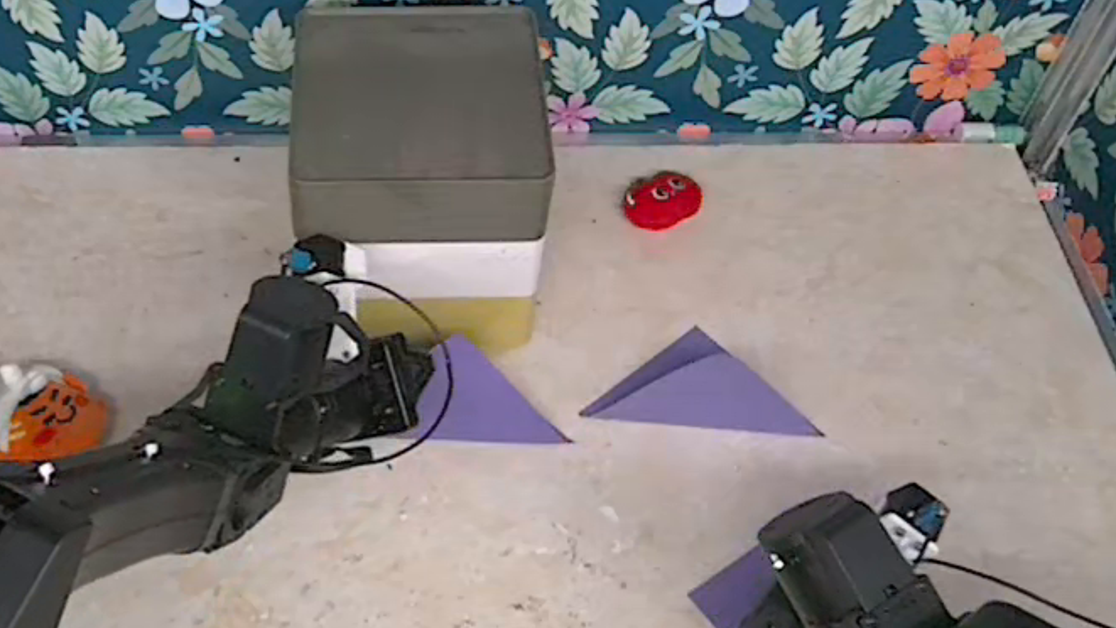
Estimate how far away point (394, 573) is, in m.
0.949
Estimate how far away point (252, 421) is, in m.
0.758
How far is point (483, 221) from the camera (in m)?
0.956
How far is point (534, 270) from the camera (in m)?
0.998
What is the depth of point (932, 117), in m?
1.255
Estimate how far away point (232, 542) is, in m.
0.735
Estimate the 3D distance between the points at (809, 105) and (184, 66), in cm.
62.1
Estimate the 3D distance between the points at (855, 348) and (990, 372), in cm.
11.6
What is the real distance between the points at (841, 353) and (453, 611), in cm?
41.5
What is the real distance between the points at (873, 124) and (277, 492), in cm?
79.8
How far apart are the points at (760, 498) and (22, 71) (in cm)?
78.1
